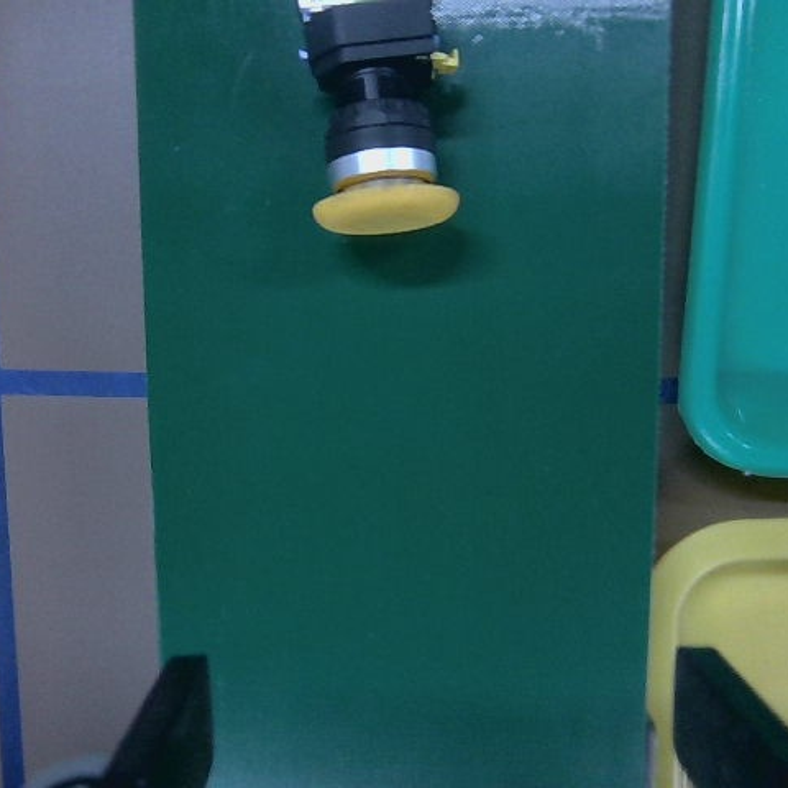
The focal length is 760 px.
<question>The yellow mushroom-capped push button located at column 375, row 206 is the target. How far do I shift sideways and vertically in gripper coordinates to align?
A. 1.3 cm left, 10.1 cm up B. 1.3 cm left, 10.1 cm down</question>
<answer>A</answer>
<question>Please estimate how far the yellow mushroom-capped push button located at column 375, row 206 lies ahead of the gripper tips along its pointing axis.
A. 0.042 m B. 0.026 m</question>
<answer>A</answer>
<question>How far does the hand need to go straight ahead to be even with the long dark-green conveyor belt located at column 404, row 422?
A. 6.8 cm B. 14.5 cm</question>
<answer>A</answer>
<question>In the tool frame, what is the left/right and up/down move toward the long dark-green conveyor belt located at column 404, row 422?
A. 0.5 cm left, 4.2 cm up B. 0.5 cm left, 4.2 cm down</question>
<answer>A</answer>
